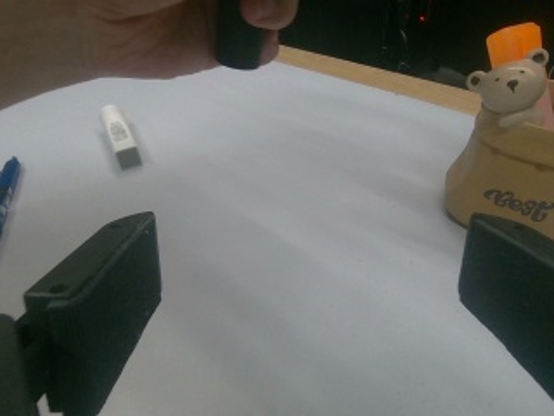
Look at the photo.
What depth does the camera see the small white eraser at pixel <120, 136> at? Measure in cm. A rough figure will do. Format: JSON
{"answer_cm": 33}
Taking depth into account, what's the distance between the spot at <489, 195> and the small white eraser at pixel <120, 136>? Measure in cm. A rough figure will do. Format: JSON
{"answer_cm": 29}
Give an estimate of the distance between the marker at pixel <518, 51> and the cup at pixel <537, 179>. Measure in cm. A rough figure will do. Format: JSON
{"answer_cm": 7}
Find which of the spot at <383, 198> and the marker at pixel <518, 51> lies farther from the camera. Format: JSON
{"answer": "spot at <383, 198>"}
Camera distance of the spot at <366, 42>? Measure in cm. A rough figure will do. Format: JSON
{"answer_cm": 148}
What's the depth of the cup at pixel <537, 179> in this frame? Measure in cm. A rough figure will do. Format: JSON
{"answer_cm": 20}
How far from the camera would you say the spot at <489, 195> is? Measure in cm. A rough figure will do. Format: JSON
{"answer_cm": 22}
